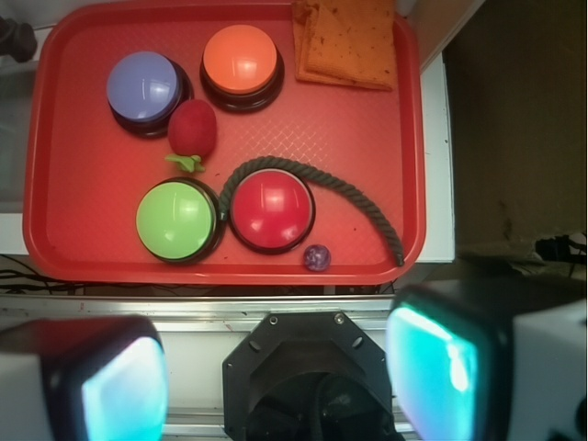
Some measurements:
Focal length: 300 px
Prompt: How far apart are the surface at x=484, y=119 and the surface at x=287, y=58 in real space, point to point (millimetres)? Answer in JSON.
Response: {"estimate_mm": 232}

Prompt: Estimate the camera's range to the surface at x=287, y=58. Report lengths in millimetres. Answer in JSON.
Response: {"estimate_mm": 320}

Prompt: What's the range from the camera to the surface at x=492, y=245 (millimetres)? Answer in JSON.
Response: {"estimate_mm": 338}

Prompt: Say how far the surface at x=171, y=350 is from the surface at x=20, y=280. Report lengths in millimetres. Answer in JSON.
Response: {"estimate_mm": 183}

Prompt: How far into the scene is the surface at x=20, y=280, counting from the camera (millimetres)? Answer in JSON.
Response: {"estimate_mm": 302}

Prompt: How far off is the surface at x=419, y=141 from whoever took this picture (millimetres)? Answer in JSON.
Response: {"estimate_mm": 303}

